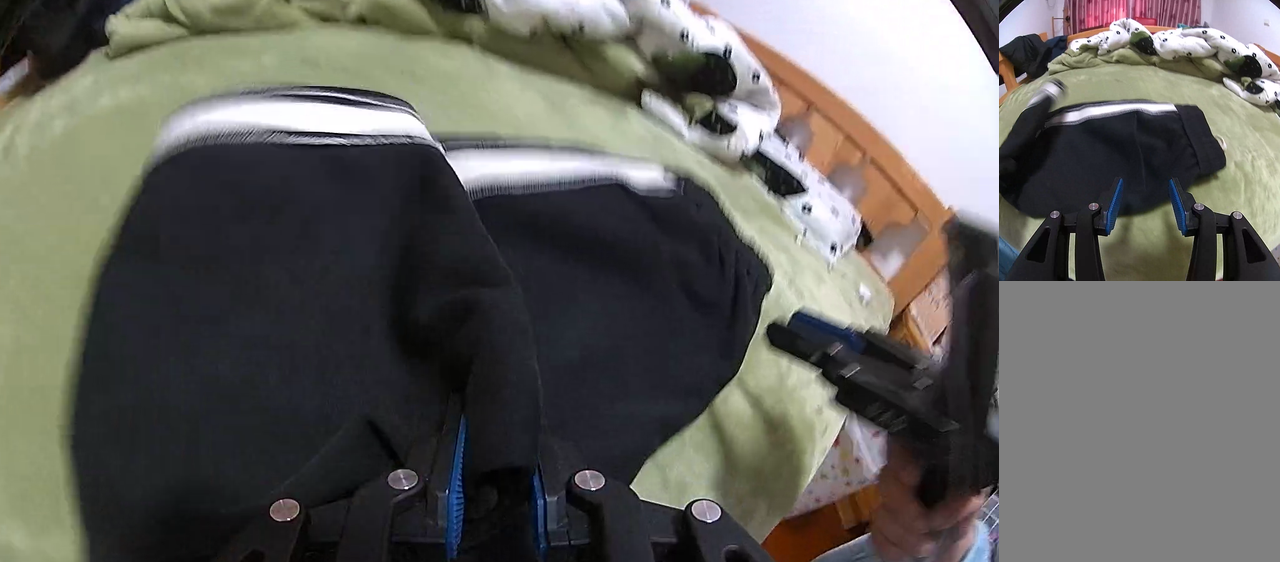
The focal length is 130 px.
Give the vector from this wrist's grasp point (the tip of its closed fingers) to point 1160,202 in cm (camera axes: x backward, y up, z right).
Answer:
(-3.5, -3.8, 1.9)

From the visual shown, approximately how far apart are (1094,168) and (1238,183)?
256 mm

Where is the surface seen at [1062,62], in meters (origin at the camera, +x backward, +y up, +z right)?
(-0.683, 0.533, -0.527)

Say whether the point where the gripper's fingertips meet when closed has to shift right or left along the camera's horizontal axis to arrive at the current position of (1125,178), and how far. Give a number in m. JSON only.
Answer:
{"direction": "left", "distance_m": 0.028}

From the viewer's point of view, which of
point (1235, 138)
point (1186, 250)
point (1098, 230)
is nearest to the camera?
point (1098, 230)

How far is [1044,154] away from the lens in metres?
0.221

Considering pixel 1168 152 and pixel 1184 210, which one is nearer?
pixel 1184 210

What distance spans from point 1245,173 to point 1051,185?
14.12 inches

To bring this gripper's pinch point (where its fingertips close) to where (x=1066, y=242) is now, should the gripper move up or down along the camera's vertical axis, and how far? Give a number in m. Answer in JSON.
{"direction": "down", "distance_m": 0.017}

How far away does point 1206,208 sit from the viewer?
0.068 metres

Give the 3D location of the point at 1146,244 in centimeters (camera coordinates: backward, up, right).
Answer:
(-13.5, -13.5, 0.8)

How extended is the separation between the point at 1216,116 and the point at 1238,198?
245 mm

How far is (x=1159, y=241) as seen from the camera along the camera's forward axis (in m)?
0.136

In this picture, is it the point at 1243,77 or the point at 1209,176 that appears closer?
the point at 1209,176

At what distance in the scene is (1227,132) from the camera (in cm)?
28.4

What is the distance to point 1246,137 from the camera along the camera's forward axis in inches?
10.65

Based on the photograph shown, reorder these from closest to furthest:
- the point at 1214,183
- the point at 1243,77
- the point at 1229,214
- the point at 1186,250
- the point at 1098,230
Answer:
the point at 1098,230 < the point at 1186,250 < the point at 1229,214 < the point at 1214,183 < the point at 1243,77

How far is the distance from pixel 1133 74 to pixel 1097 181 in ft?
1.675

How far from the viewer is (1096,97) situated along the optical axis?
1.293ft

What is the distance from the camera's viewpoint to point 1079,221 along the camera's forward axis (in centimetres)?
6.0

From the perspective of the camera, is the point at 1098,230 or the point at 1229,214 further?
the point at 1229,214

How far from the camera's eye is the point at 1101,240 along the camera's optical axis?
0.137m

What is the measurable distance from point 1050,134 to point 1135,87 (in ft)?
1.034

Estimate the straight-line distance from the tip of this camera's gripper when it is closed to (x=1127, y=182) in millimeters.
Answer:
67

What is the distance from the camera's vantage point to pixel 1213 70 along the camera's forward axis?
1.698 feet

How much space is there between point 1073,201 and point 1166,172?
0.147 meters

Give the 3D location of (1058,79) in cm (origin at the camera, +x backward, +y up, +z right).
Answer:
(-59.8, 35.2, -46.1)
